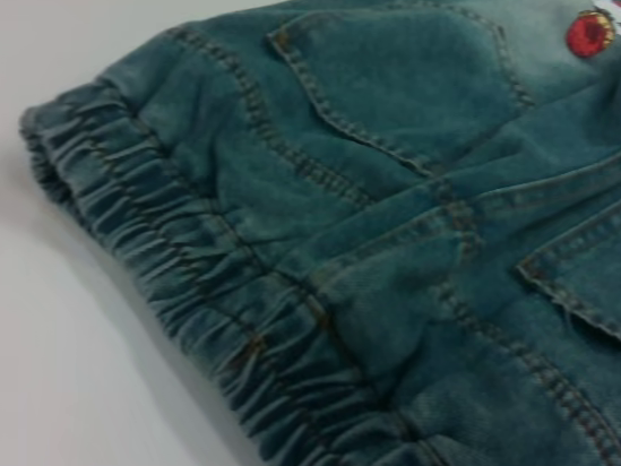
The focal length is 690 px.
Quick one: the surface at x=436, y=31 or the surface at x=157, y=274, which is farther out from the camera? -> the surface at x=436, y=31
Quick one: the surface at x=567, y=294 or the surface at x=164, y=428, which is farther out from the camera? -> the surface at x=567, y=294
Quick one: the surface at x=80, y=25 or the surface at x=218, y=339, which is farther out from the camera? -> the surface at x=80, y=25
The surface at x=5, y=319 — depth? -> 0.226 metres
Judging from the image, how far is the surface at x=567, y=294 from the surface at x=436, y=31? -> 0.161 metres
